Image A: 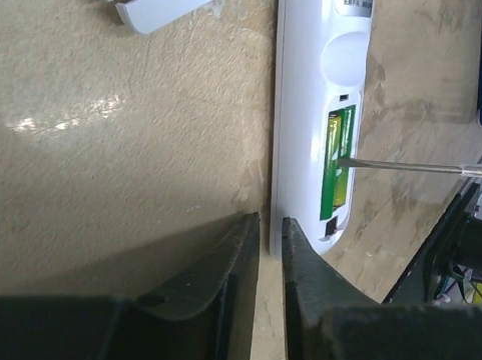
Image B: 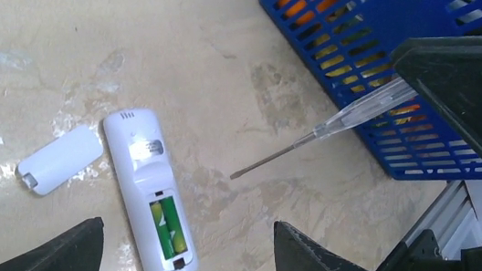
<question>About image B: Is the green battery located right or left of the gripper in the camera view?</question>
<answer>Left</answer>
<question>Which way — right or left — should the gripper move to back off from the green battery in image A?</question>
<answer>Left</answer>
